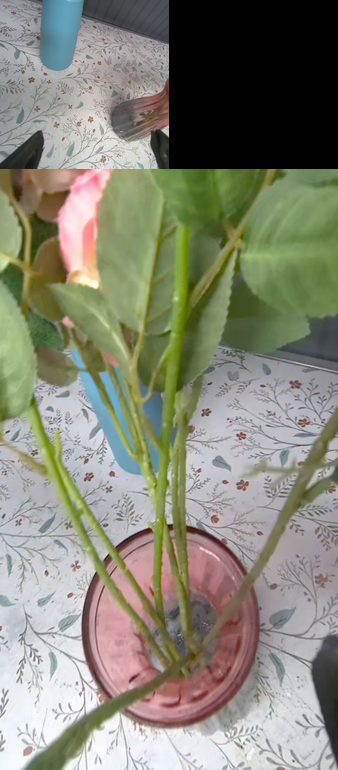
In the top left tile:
Determine the left-right offset of the pink vase at (142, 116) from the fingertips.
98 millimeters to the right

Give the lateral move that would center the gripper on the blue vase at (59, 30).
77 millimeters to the left

In this wrist-cam shot, should you move up or down to point straight at the blue vase at (59, 30)?
up

how far is the pink vase at (142, 116) in front of gripper along the direction its pointing
114 millimeters

